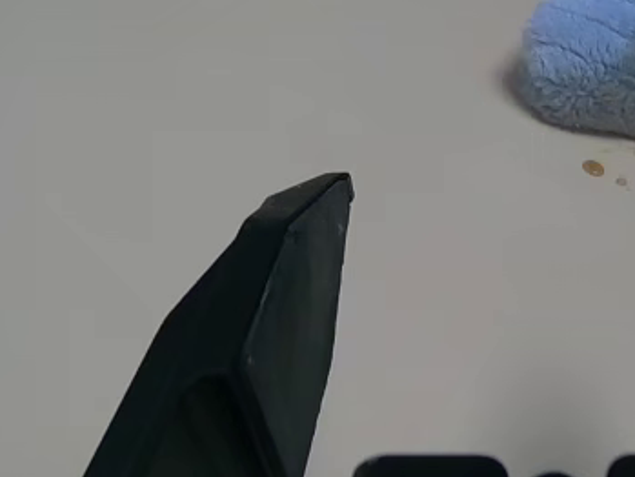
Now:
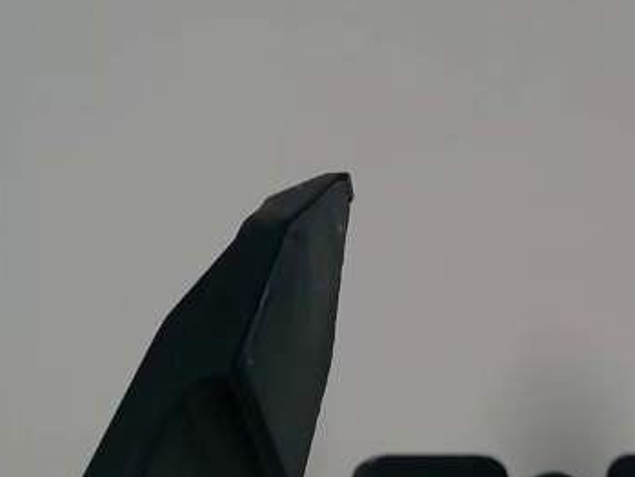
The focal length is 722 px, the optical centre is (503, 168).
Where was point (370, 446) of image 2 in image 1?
hidden
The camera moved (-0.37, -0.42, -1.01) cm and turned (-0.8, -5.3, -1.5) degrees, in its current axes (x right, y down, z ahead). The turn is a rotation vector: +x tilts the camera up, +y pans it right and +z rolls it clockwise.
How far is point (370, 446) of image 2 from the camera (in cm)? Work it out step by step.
Same point in image 1: hidden, so can't triangulate
Estimated depth ≈ 17.8 cm
